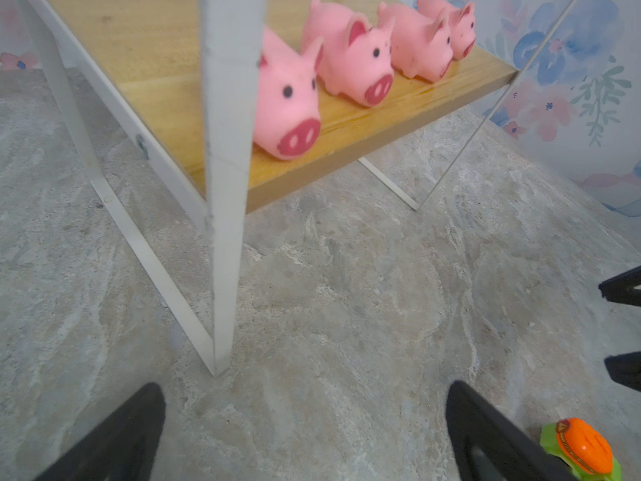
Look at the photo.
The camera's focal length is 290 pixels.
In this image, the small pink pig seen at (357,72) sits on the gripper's right.
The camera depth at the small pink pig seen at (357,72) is 120 mm.
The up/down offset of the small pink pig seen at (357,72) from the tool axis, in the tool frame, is 88 mm up.
